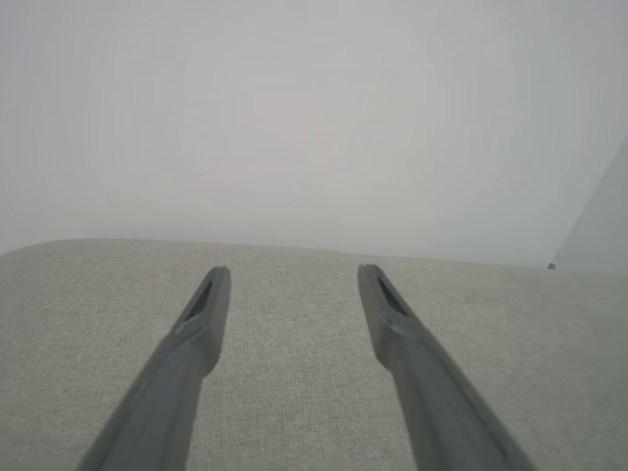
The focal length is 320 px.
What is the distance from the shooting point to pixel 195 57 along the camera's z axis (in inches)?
16.51

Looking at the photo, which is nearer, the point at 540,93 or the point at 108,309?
the point at 108,309

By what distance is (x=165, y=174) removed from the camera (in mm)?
498

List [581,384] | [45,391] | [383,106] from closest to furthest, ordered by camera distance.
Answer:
1. [45,391]
2. [581,384]
3. [383,106]

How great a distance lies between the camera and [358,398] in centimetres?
24.3

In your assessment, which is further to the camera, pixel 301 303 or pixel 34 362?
pixel 301 303

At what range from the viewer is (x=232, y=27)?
1.338 feet

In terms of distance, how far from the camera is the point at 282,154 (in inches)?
20.34

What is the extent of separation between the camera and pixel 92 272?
1.101ft

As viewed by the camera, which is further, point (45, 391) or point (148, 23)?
point (148, 23)

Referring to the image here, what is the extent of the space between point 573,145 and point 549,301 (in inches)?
14.12

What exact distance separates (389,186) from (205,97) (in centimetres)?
33.5

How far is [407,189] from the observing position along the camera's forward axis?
1.924 ft

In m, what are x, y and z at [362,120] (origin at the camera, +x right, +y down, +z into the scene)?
(0.075, -0.182, 0.509)

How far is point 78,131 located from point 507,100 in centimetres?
66.4

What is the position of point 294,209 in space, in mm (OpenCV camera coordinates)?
(-37, -48, 570)

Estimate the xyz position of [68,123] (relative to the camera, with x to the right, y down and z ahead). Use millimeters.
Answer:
(-355, -161, 433)

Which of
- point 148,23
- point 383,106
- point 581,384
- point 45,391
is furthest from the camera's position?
point 383,106

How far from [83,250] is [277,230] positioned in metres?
0.301

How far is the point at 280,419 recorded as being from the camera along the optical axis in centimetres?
22.0

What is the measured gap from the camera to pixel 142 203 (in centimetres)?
51.3

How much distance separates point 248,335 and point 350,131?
365 mm

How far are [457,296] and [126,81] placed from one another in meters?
0.507
